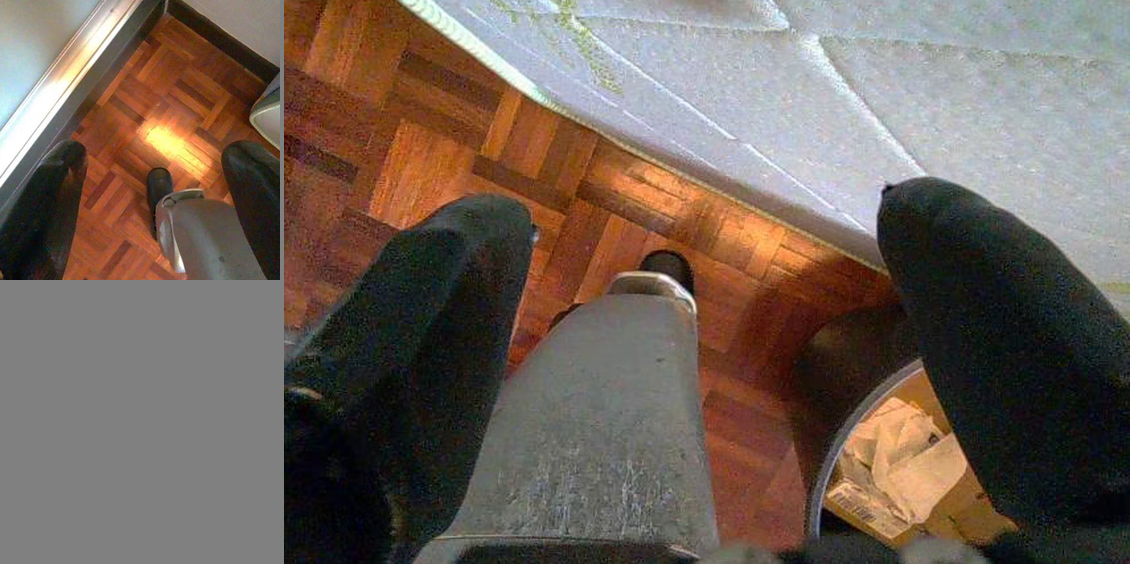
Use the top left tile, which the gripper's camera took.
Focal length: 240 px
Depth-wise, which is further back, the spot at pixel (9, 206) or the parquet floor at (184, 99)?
The parquet floor at (184, 99) sits farther back.
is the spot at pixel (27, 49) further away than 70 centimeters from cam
no
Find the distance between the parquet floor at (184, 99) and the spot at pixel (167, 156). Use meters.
0.167 meters or so.
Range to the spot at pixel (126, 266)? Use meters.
Close to 0.628 meters.
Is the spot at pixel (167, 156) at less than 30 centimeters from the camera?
no
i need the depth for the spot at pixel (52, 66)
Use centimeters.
Looks like 51.9 centimeters.
